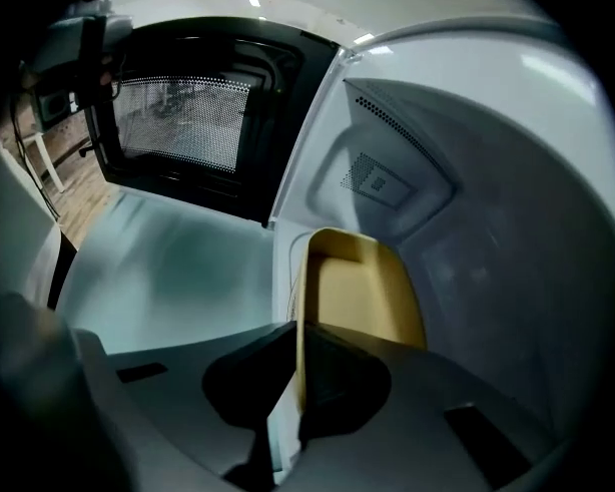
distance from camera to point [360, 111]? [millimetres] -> 109 mm or so.
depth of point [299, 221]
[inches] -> Its depth is about 9.6 in.
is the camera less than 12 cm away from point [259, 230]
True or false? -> False
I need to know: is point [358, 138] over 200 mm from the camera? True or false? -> False
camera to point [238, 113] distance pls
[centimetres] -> Roughly 12.9 cm from the viewpoint.
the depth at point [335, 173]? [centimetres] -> Roughly 17.2 cm from the viewpoint.
